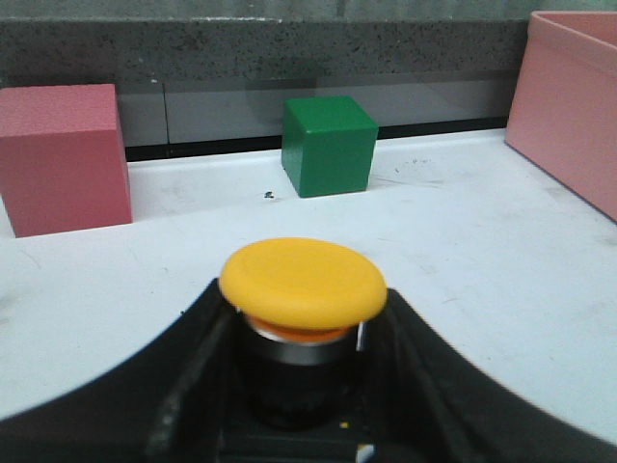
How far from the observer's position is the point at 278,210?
29.6 cm

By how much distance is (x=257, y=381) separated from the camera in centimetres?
10.2

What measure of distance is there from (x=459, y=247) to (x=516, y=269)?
33 millimetres

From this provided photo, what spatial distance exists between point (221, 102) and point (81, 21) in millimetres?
96

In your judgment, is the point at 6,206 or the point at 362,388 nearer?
the point at 362,388

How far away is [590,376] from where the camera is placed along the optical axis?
21.3 cm

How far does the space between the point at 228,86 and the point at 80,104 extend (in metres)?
0.10

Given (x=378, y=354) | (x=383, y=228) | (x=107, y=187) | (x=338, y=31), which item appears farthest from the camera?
(x=338, y=31)

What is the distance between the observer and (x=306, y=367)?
99 millimetres

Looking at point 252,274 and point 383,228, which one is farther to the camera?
point 383,228

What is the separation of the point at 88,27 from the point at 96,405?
0.26 meters

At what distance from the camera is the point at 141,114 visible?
12.64 inches

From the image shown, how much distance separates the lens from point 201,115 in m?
0.33

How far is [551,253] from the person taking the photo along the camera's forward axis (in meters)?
0.28

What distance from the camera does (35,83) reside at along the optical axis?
0.928 ft

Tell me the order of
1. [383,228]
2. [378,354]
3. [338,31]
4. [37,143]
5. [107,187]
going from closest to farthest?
[378,354], [37,143], [107,187], [383,228], [338,31]

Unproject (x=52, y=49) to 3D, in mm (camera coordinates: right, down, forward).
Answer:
(-147, -92, 274)

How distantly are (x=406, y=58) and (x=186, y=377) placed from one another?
0.32 meters

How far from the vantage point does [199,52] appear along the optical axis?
0.30 m

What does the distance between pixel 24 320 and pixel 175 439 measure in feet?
0.60

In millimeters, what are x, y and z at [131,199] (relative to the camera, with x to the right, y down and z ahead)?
(-109, -7, 292)

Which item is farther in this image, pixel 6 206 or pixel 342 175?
pixel 342 175

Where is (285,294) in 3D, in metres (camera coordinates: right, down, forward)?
(-0.005, 0.018, 0.099)
